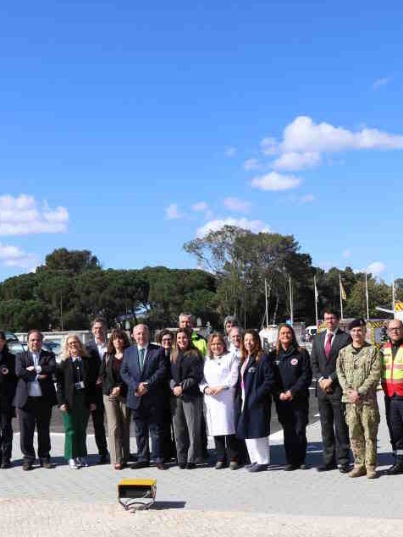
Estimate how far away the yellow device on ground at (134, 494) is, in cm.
724.6
